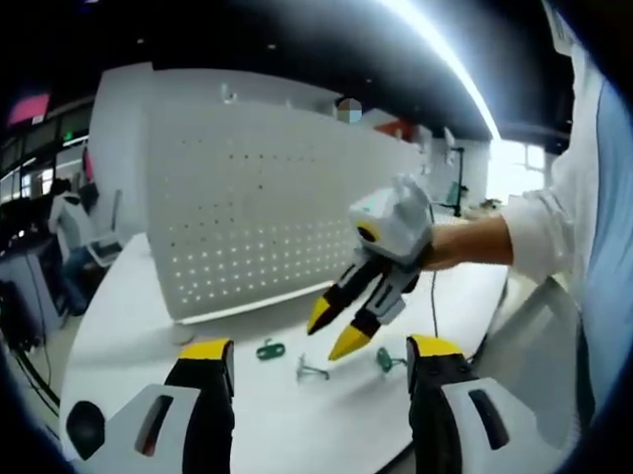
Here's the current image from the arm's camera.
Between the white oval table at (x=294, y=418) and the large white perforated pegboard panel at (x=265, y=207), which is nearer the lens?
Should be the white oval table.

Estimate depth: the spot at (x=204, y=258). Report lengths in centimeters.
32 centimeters from the camera.

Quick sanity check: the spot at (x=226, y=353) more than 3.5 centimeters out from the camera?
yes

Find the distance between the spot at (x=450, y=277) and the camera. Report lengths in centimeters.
Approximately 54 centimeters.

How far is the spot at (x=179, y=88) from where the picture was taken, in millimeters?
Somewhere near 1786 millimeters.

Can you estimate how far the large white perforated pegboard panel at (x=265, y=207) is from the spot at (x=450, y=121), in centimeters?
Roughly 502 centimeters in a straight line.

